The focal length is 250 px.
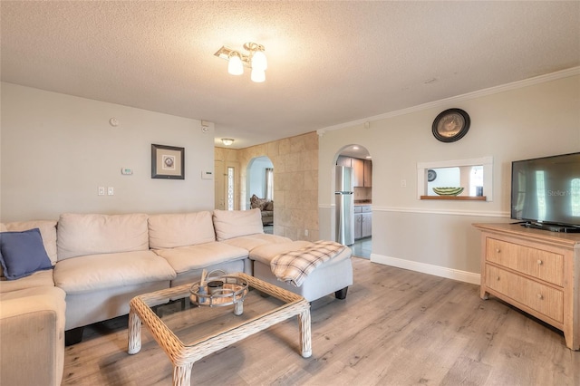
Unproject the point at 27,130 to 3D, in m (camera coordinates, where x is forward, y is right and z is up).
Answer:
(2.81, -2.96, 0.71)

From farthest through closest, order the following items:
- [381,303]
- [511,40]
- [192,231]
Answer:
[192,231] > [381,303] > [511,40]

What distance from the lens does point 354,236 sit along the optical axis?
19.4ft

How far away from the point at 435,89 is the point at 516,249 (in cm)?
187

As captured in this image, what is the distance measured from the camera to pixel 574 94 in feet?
7.97

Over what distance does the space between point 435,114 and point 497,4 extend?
189 cm

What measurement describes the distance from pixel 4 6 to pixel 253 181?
721 centimetres

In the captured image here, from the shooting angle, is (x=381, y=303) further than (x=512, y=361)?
Yes

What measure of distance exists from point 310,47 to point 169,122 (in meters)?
2.71

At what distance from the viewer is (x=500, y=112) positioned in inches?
112

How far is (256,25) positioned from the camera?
5.84 feet

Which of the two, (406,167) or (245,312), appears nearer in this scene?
(245,312)

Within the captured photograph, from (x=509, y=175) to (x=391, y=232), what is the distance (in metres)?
1.59

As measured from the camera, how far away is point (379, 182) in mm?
3971

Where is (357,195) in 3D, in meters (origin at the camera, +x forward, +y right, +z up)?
(6.95, 1.88, -0.06)

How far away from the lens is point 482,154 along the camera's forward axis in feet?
9.71

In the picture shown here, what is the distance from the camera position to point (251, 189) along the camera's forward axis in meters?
8.67

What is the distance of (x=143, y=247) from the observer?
2.73 metres

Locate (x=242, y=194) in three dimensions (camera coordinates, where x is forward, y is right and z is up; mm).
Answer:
(7172, -1371, -39)

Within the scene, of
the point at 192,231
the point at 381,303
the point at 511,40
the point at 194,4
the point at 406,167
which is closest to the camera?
the point at 194,4

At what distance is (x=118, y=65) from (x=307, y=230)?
3972 mm

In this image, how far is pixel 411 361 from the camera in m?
1.65

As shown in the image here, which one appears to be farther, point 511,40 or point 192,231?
point 192,231
